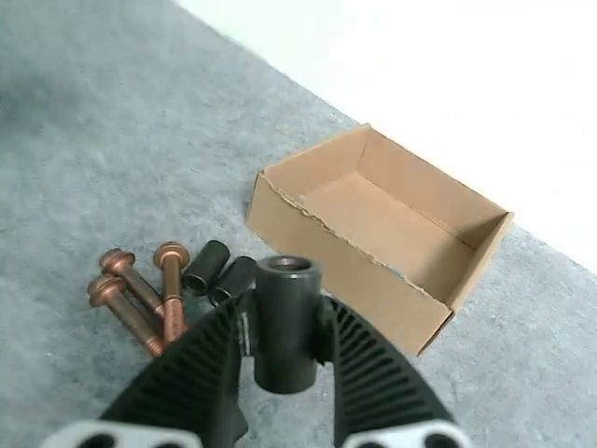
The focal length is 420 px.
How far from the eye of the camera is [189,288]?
24.6 cm

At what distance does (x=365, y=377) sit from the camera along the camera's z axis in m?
0.093

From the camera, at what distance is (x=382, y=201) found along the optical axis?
0.388m

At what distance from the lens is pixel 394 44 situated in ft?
1.487

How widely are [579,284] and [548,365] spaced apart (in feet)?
0.425

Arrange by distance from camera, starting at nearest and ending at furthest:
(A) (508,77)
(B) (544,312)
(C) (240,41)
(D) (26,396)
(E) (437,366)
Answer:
(D) (26,396) → (E) (437,366) → (B) (544,312) → (A) (508,77) → (C) (240,41)

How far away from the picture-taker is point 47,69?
386mm

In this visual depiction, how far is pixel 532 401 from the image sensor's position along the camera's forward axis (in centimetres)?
26.6

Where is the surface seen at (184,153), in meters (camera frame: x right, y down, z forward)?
(-0.105, -0.059, 0.353)

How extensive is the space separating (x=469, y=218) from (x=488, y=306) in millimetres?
78

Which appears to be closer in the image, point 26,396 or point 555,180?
point 26,396

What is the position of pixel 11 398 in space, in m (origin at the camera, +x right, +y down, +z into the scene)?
(-0.128, 0.075, 0.180)

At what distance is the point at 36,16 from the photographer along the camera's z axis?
1.521 feet

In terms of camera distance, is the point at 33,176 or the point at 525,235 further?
the point at 525,235

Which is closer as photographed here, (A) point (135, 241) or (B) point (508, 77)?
(A) point (135, 241)

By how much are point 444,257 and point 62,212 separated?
283mm

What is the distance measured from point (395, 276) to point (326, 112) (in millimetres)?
308

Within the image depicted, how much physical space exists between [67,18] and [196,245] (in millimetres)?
381

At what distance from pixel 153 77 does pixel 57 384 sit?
33.6cm

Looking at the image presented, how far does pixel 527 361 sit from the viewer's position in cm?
29.2

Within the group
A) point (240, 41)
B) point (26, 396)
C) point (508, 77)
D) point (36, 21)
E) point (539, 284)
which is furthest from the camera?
point (240, 41)

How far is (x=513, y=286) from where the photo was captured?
35.5 cm

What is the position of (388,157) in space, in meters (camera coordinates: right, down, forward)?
(0.072, -0.061, 0.385)
